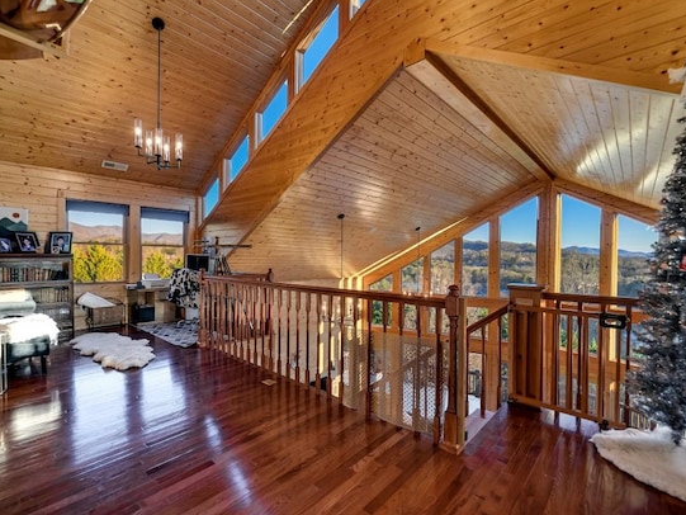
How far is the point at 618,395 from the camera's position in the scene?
2791mm

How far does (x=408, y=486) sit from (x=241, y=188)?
15.9ft

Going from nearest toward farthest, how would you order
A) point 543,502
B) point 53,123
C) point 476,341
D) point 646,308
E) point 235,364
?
point 543,502, point 646,308, point 235,364, point 53,123, point 476,341

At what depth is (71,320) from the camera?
4787mm

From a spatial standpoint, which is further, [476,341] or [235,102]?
[476,341]

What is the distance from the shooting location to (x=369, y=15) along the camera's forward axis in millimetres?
3827

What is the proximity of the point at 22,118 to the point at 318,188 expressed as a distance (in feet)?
12.8

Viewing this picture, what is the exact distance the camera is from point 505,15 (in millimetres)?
2672

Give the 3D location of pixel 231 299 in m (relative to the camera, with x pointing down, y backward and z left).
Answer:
(0.48, -3.96, 1.28)

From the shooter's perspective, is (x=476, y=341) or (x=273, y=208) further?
(x=476, y=341)

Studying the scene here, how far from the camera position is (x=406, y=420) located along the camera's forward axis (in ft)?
8.37

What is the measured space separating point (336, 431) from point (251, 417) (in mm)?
640

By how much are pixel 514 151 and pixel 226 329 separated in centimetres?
465

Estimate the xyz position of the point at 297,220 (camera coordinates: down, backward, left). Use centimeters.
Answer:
(-60, -568, 75)

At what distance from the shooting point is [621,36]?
2198 mm

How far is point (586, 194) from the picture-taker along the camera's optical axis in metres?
6.50

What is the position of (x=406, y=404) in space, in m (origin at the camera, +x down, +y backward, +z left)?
(1.06, -2.59, -0.45)

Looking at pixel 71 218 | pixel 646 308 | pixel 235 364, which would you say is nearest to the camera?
pixel 646 308

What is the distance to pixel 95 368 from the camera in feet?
11.7

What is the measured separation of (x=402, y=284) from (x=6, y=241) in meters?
7.50

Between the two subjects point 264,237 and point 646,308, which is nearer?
point 646,308

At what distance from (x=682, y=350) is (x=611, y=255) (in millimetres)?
4996

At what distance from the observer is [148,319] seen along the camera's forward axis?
5883mm
